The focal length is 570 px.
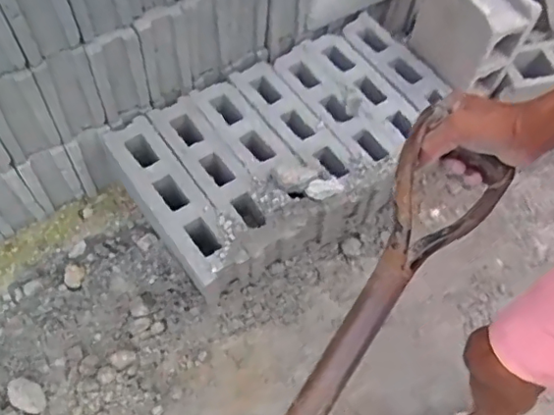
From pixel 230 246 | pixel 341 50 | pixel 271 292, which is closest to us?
pixel 230 246

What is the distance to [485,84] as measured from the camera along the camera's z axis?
1304 mm

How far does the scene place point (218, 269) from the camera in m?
1.030

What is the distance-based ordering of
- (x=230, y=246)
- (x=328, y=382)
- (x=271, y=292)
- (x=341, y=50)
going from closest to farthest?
(x=328, y=382) → (x=230, y=246) → (x=271, y=292) → (x=341, y=50)

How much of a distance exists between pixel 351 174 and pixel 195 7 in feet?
1.465

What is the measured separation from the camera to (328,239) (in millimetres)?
1244

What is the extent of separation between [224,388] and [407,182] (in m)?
0.712

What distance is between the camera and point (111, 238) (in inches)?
49.97

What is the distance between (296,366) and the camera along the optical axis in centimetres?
112.8

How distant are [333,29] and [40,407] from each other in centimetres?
103.3

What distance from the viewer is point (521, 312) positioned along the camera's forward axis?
607mm

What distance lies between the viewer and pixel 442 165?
0.572 meters

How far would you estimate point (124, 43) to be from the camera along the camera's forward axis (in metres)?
1.067

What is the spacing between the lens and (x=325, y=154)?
3.900ft

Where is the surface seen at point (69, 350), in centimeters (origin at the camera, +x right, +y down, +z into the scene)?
(-40.5, 28.0, 112.6)

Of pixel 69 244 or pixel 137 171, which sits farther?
pixel 69 244

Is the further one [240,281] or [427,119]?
[240,281]

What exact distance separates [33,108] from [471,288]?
0.968 metres

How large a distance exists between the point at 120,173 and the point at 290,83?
447 millimetres

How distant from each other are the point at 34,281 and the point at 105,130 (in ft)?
1.128

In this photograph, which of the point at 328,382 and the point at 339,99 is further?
the point at 339,99

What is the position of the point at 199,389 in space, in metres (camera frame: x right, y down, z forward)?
(-0.149, 0.353, 1.108)

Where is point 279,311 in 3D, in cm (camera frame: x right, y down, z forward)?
(0.6, 21.9, 119.8)
